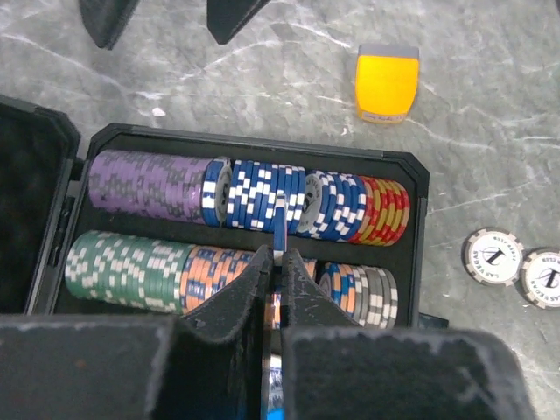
As far as I can tell, the spot at pixel 141,134 is 9.5 inches from the camera.
The range from the camera to the spot at pixel 162,276 is 7.8 inches.
In camera coordinates, the spot at pixel 402,250 has a depth of 8.0 inches.
The distance between the lens and the spot at pixel 85,127 is 12.0 inches.
Seen from the camera, the spot at pixel 519,115 lies at a depth of 10.4 inches.
